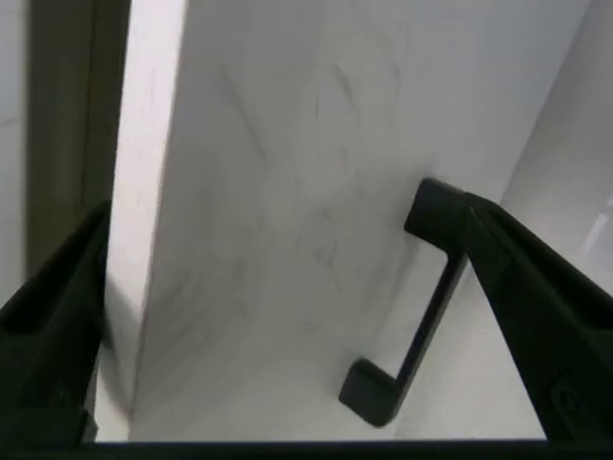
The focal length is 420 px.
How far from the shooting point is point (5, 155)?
112 mm

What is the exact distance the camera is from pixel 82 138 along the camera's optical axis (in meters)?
0.125

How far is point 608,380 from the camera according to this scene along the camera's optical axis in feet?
0.254

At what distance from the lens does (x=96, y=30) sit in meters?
0.117

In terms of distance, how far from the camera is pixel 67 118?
120mm

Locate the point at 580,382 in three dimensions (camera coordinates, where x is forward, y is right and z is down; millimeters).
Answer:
(85, 52, 29)

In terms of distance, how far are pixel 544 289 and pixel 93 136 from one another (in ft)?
0.428

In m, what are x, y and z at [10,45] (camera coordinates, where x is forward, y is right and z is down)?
(0.104, -0.078, -0.049)

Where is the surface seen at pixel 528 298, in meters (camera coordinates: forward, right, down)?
(0.100, 0.050, 0.016)

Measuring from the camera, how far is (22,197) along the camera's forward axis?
4.70 inches

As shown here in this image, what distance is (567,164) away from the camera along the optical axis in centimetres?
30.8

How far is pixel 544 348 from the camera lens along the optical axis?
95 millimetres

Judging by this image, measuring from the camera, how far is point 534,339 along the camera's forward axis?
0.321 feet

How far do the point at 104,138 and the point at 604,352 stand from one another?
0.456ft
